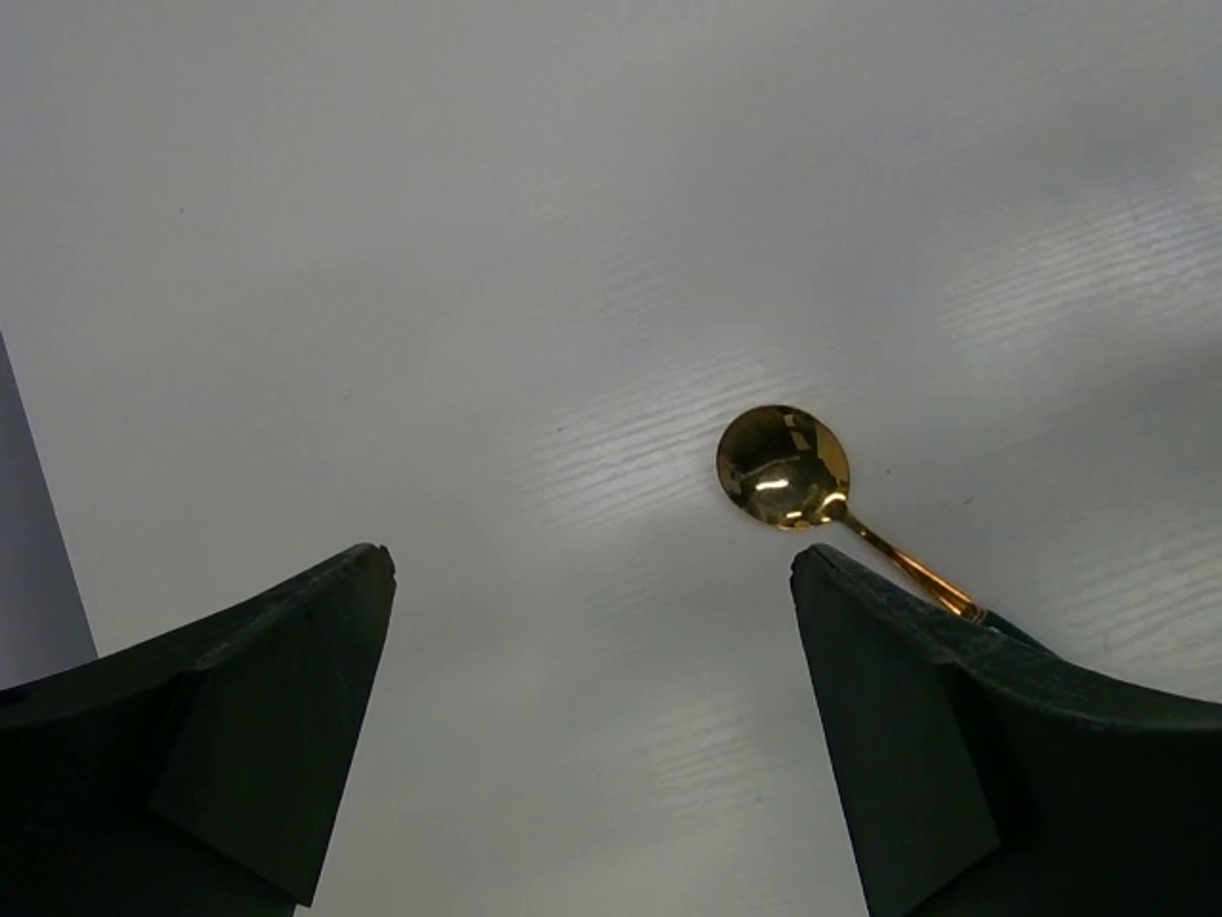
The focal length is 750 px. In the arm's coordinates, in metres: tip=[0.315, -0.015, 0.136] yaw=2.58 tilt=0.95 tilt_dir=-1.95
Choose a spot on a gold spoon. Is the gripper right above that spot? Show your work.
Gold spoon: at (783, 467)
Going straight down, the gripper lands at: (686, 527)
Offset right in the picture ~ 0.035 m
Offset up in the picture ~ 0.020 m
Picture right, in the arm's axes = (cos(yaw), sin(yaw)) = (cos(2.58), sin(2.58)) = (-0.846, 0.533)
Picture up, in the arm's axes = (-sin(yaw), cos(yaw)) = (-0.533, -0.846)
Move = offset right * picture right + offset up * picture up = 0.035 * (-0.846, 0.533) + 0.020 * (-0.533, -0.846) = (-0.040, 0.002) m
Goal = tip + move = (0.315, -0.015) + (-0.040, 0.002) = (0.275, -0.013) m
Distance to move = sqrt((-0.040)**2 + 0.002**2) = 0.040 m
Lined up (within 0.02 m)? 0.040 >= 0.02, so no
